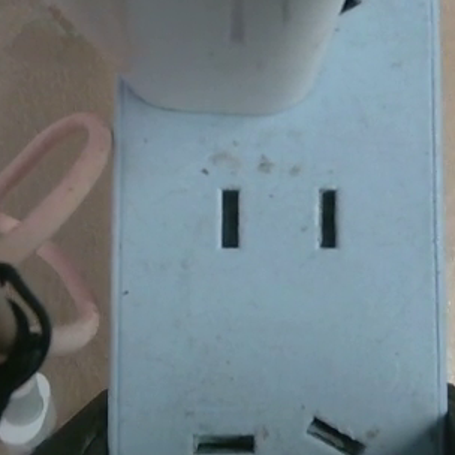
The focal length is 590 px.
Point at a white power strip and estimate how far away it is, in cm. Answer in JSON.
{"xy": [277, 406], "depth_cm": 7.6}
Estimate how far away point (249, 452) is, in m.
0.076
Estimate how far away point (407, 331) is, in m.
0.078
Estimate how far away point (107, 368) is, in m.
0.157
